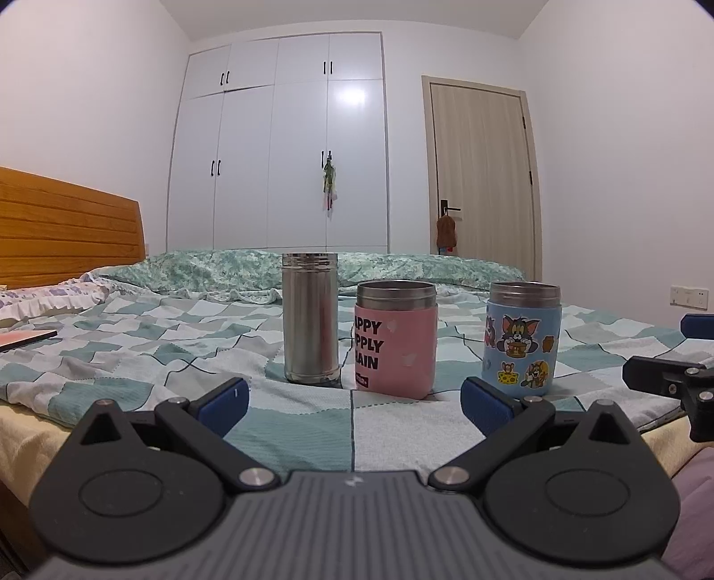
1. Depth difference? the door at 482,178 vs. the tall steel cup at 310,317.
about 2.03 m
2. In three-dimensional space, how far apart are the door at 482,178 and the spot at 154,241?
about 2.63 m
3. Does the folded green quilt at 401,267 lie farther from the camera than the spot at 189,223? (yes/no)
no
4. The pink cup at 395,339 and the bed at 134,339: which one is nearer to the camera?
the pink cup
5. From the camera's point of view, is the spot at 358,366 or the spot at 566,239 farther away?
the spot at 566,239
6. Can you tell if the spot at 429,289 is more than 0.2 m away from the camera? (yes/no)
yes
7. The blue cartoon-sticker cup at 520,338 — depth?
about 0.30 m
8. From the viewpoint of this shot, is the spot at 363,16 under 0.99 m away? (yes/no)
no
